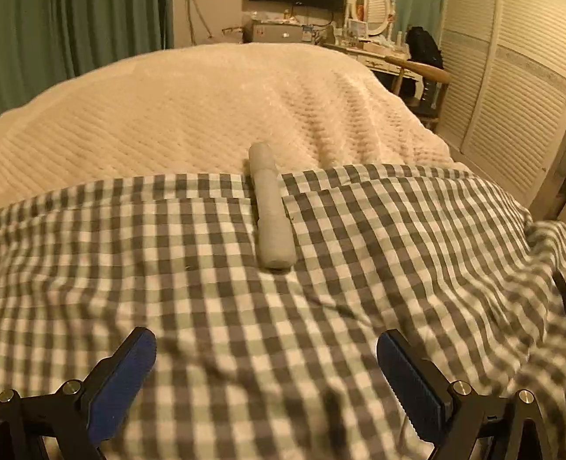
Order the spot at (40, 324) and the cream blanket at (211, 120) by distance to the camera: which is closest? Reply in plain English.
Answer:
From the camera's viewpoint, the closer of the spot at (40, 324) and the cream blanket at (211, 120) is the spot at (40, 324).
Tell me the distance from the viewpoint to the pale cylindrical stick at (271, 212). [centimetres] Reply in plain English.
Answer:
Seen from the camera, the pale cylindrical stick at (271, 212) lies at a depth of 20 cm.
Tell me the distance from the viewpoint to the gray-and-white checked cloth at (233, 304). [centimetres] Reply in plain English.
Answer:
Looking through the camera, the gray-and-white checked cloth at (233, 304) is about 15 cm away.
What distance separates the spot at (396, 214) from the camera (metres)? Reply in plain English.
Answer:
The spot at (396, 214) lies at roughly 0.20 m from the camera.
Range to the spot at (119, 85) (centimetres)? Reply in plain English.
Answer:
In camera coordinates, the spot at (119, 85) has a depth of 26 cm.
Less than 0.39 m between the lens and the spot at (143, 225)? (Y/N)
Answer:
Y
